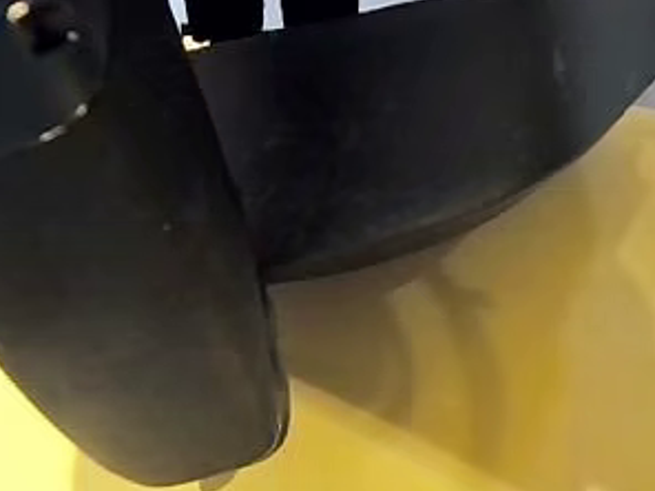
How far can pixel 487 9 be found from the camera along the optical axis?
9.1 centimetres

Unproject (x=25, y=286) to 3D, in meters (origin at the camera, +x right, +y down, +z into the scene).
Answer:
(-0.029, 0.004, 0.062)

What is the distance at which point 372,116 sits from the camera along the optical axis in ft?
0.279

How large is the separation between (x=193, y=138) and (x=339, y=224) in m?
0.029

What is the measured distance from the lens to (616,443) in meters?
0.142

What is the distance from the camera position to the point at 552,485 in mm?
131

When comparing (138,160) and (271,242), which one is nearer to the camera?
(138,160)

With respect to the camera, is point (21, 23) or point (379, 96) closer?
point (21, 23)

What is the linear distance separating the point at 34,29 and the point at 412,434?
112mm

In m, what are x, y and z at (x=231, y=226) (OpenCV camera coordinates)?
(-0.011, -0.002, 0.072)

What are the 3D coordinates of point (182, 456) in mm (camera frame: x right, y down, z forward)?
(-17, 25, 82)

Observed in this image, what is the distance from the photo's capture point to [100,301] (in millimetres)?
65

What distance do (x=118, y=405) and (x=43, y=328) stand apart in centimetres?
1.4

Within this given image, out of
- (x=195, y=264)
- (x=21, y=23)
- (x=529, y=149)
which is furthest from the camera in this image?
(x=529, y=149)

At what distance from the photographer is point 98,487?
12.1 centimetres

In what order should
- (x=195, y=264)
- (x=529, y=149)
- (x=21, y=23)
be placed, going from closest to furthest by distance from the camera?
(x=21, y=23) < (x=195, y=264) < (x=529, y=149)

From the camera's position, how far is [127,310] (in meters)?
0.067

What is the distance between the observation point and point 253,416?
0.083 metres

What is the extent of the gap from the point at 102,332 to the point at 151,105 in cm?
2.4

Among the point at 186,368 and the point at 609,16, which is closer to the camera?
the point at 186,368

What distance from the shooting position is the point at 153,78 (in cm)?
5.9

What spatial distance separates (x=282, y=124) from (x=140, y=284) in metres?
0.028

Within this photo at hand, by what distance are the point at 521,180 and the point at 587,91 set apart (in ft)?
0.074
